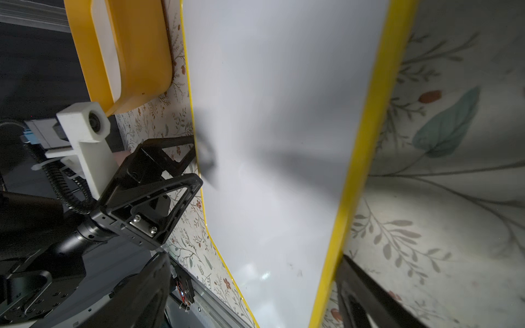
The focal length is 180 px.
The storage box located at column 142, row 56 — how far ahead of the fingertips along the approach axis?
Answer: 190 millimeters.
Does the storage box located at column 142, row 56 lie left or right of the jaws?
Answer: Left.
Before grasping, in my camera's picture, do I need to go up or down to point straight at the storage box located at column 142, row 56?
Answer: Up.
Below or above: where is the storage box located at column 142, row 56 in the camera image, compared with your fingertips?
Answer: Above.
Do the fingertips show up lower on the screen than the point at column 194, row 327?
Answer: No.
